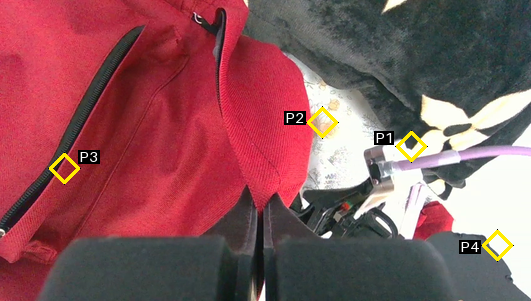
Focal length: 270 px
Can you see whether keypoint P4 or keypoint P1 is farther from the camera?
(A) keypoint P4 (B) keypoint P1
(A) keypoint P4
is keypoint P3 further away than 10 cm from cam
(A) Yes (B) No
(A) Yes
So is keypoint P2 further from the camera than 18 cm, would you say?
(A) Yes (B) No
(A) Yes
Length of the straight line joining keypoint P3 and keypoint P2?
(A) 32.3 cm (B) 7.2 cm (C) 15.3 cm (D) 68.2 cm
(A) 32.3 cm
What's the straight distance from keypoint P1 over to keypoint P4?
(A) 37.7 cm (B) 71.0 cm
(A) 37.7 cm
